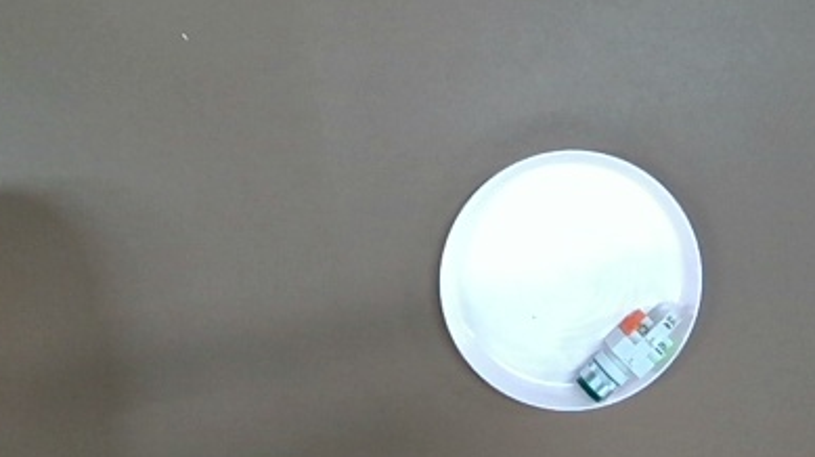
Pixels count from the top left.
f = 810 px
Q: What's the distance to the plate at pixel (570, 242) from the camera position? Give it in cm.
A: 58.2 cm or so.
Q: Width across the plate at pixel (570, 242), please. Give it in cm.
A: Something like 18.4 cm.
